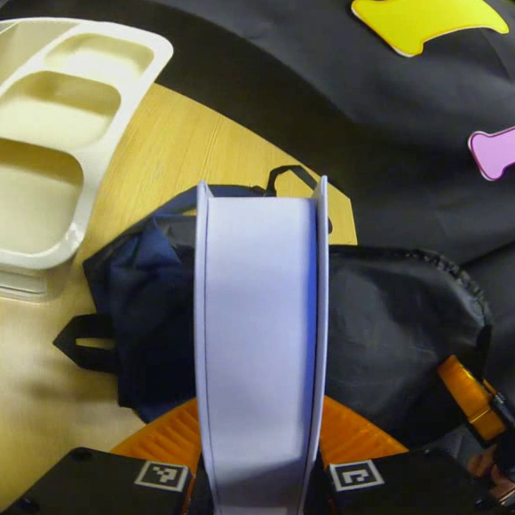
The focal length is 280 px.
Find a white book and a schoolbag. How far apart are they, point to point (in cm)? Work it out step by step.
White book: at (260, 352), depth ≈ 8.7 cm
Schoolbag: at (402, 335), depth ≈ 25.7 cm
Difference in the image plane ≈ 15.2 cm
Depth difference = 25.7 − 8.7 = 17.0 cm
Straight-line distance = √(difference in the image plane² + depth difference²) = √(15.2² + 17.0²) = 22.8 cm
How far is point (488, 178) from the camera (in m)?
0.438
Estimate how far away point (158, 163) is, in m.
0.344
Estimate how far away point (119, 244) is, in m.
0.259
